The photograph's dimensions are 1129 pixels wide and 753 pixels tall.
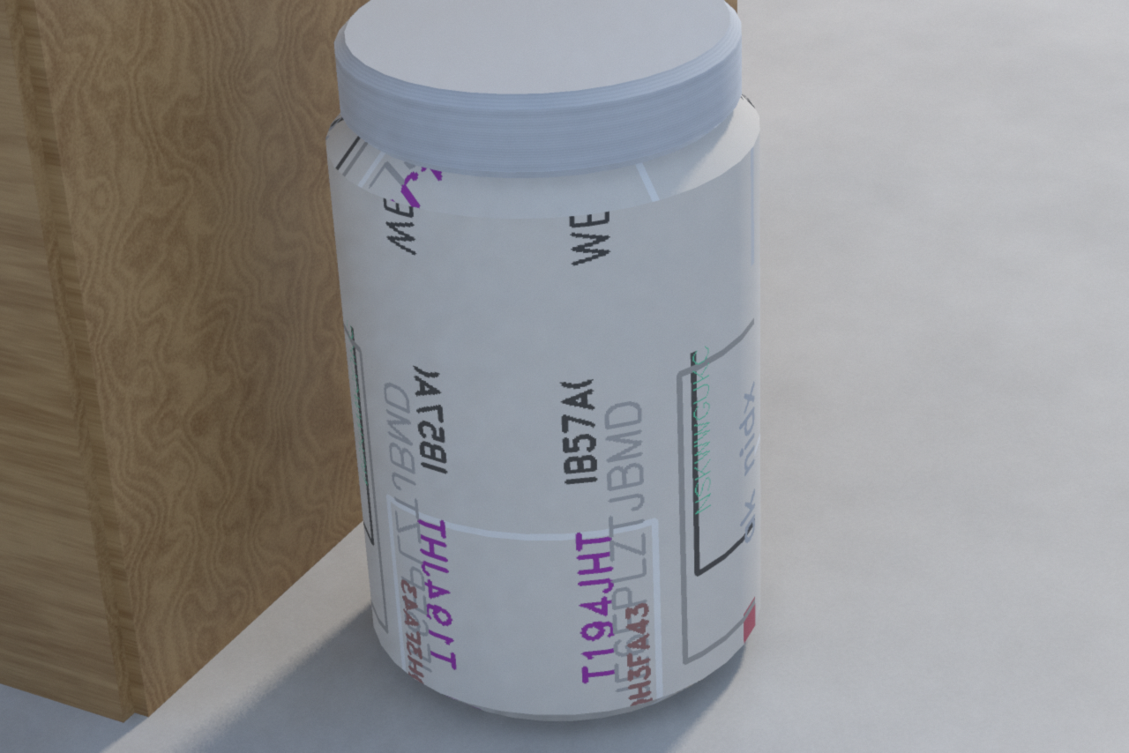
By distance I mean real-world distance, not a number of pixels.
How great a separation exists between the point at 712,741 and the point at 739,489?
0.155 ft

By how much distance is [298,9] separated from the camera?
0.45m

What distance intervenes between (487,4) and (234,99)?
0.172 ft

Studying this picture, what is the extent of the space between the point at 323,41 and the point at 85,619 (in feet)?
0.40

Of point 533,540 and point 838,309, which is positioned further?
point 838,309

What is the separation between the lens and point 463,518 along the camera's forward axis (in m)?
0.41

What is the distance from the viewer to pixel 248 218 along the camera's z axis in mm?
444

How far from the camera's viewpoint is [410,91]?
0.38 m

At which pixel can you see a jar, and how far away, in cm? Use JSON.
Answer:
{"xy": [552, 343], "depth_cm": 39.4}

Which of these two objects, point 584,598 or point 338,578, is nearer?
point 584,598

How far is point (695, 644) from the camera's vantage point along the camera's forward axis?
435mm

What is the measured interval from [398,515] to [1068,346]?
20.7 cm

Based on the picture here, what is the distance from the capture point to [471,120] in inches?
14.94

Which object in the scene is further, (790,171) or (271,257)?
(790,171)

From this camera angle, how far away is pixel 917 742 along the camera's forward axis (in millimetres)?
430

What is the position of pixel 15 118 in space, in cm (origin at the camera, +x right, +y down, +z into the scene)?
(-9.1, -4.3, 38.6)

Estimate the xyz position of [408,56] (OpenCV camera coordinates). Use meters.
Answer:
(-0.027, -0.054, 0.395)

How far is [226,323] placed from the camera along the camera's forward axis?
0.44 metres
